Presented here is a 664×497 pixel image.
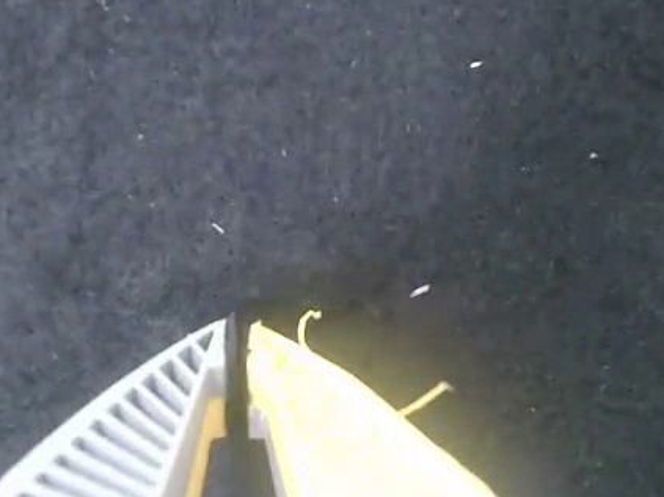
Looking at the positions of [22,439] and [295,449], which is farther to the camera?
[22,439]

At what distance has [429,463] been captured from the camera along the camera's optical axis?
3.59 inches

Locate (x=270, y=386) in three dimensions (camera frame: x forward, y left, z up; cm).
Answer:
(11.0, 0.9, -2.1)

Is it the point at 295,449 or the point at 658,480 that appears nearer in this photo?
the point at 295,449

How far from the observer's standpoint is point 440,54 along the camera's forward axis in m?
0.140

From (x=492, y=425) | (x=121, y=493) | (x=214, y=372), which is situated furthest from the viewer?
(x=492, y=425)

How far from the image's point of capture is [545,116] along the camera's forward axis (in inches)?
5.53

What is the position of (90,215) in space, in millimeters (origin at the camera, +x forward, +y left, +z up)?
(133, 46, 6)

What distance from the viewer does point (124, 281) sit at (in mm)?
133

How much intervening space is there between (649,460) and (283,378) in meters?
0.074

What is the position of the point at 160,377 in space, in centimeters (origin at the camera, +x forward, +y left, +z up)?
(11.0, 2.7, -2.0)

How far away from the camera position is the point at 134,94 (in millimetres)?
135

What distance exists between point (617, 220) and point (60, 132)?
0.108 metres

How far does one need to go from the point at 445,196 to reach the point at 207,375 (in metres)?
0.057

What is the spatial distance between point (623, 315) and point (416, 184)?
4.7 centimetres

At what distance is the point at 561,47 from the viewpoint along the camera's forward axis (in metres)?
0.142

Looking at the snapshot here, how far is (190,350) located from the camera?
0.387 feet

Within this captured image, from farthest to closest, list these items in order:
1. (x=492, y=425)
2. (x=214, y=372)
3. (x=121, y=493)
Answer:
(x=492, y=425), (x=214, y=372), (x=121, y=493)

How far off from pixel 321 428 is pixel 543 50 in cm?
8.8

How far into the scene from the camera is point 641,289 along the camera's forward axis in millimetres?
139

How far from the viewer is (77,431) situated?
0.322 feet

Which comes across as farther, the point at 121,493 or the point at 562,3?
the point at 562,3

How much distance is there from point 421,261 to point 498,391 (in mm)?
28
